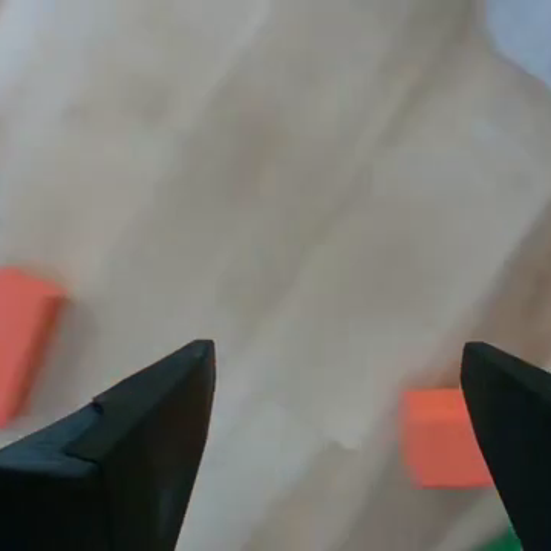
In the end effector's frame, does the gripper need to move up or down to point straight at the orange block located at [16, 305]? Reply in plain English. In the gripper's own frame, the vertical direction toward the orange block located at [16, 305] is down.
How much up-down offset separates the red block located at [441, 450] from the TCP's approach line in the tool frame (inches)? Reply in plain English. Measured in the wrist cam image, the red block located at [441, 450]'s vertical distance from the end effector's aim line is 2.7 inches down.
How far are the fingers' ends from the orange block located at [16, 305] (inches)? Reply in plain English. From the end effector fingertips to the orange block located at [16, 305] it is 5.9 inches.
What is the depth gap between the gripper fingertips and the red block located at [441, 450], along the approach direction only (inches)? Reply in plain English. Ignoring sideways offset, the red block located at [441, 450] is ahead of the fingertips along the tool axis by 2.3 inches.
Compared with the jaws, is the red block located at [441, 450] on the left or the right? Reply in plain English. To bring the tool in line with the red block located at [441, 450], nudge it right.
